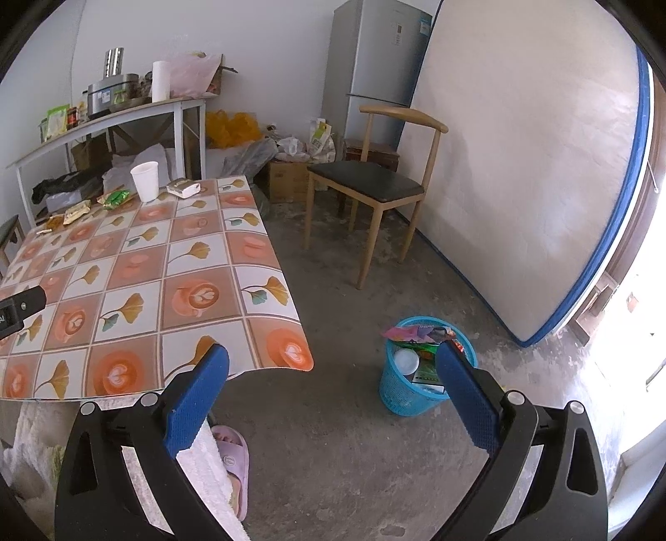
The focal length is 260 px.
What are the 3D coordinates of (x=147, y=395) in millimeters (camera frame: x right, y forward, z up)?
(-64, 64, -42)

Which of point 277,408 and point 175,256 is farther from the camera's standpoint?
point 277,408

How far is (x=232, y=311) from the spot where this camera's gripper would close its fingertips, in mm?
179

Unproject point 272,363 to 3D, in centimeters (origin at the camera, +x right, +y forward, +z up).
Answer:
(-5.7, 23.2, -8.6)

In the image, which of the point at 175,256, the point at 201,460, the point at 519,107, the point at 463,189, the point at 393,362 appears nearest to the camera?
the point at 201,460

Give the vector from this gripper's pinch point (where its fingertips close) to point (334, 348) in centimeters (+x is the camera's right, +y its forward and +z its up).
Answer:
(1.1, 69.2, -21.2)

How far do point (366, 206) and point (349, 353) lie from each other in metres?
1.218

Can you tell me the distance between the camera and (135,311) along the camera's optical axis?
0.790 feet

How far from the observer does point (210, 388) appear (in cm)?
8.8

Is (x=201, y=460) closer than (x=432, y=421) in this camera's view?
Yes

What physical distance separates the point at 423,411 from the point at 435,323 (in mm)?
259

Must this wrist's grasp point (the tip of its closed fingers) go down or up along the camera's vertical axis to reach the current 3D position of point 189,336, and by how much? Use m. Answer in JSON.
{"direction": "down", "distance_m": 0.029}

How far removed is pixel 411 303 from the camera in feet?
3.420

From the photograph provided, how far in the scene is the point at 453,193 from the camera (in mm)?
1236

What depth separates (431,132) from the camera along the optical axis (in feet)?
4.335

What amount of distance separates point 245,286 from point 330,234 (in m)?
1.126

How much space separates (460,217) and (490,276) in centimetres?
35.0

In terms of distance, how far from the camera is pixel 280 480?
47.1 cm

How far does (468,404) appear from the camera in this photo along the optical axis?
0.247ft

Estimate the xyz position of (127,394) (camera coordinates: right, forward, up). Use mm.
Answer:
(-192, 163, -114)

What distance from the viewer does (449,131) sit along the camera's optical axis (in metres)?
1.180

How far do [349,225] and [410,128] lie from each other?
83.6 cm

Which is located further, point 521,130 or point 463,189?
point 463,189

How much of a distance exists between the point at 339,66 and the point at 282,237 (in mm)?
1508

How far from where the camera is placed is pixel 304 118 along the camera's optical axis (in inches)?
79.34

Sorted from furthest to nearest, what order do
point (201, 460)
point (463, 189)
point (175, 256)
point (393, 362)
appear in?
point (463, 189)
point (393, 362)
point (175, 256)
point (201, 460)

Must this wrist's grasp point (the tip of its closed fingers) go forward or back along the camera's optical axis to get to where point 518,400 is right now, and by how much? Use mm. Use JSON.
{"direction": "back", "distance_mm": 68}
